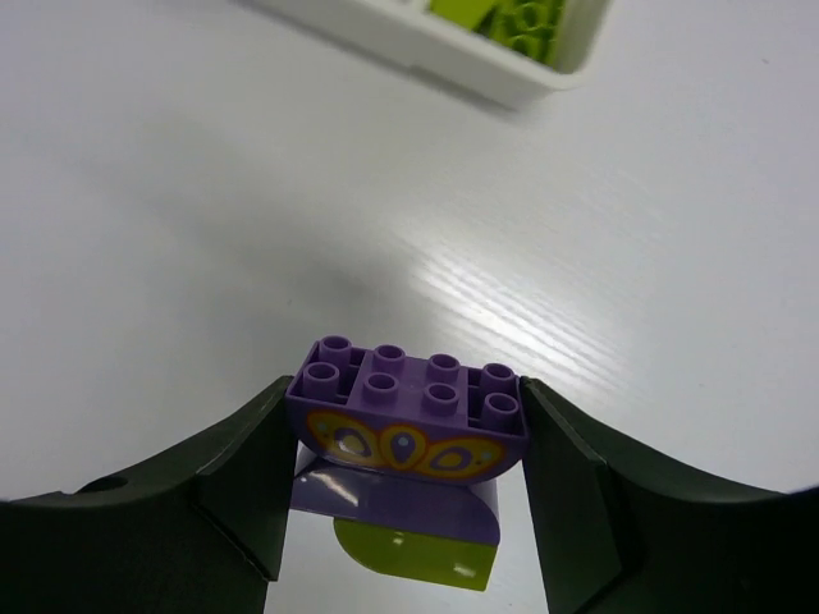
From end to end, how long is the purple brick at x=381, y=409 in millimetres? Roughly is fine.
My estimate is 61 millimetres.

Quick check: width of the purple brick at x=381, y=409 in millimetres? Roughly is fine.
It's about 32 millimetres across.

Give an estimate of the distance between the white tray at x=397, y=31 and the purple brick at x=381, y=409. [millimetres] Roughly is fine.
roughly 181 millimetres

